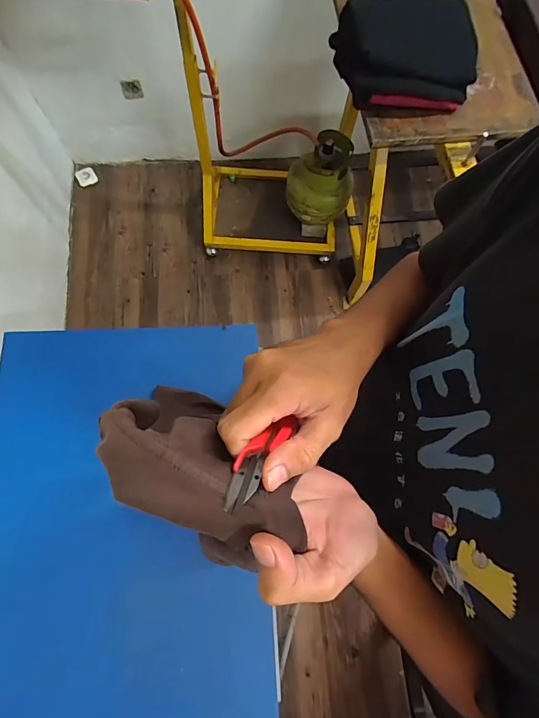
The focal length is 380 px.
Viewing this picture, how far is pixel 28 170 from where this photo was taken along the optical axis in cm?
140.5

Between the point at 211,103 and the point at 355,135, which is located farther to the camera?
the point at 355,135

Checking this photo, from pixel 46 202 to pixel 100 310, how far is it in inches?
18.71

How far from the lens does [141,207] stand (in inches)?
69.33

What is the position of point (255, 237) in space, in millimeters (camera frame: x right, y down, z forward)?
(-63, -532, 1654)

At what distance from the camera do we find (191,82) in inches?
45.54

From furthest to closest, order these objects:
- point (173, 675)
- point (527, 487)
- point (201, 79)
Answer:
point (201, 79)
point (173, 675)
point (527, 487)

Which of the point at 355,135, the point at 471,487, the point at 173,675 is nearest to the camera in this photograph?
the point at 471,487

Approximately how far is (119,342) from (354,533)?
63.1cm

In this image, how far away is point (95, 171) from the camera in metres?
1.759

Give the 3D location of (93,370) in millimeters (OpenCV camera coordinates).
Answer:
(-343, 22, 733)

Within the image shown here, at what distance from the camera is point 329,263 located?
1.665 meters

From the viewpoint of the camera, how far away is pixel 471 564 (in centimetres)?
23.6

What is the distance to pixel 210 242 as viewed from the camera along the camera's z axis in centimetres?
160.3

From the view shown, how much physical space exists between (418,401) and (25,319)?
130.5 centimetres

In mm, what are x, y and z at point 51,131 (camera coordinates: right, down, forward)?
(-933, -971, 1612)

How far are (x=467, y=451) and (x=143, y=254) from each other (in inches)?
66.70

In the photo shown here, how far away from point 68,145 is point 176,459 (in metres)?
1.973

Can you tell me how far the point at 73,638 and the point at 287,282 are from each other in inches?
53.92

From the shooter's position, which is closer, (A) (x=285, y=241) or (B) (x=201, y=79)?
(B) (x=201, y=79)

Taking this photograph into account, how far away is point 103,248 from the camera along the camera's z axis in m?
1.634

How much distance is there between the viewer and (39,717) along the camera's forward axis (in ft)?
1.965

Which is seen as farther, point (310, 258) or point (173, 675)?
point (310, 258)
